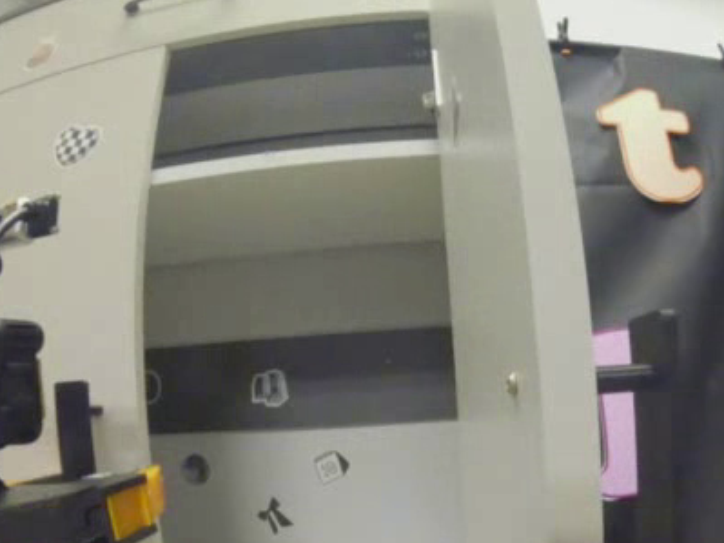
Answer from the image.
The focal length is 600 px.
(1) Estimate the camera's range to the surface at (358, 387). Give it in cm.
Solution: about 69.8 cm
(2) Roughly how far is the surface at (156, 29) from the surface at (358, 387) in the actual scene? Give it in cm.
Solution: about 51.7 cm
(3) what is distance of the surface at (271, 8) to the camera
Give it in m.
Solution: about 0.491 m
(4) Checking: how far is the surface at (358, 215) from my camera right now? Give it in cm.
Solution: about 58.9 cm
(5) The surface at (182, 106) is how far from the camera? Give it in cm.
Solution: about 62.0 cm
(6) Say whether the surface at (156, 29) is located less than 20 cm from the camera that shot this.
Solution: no
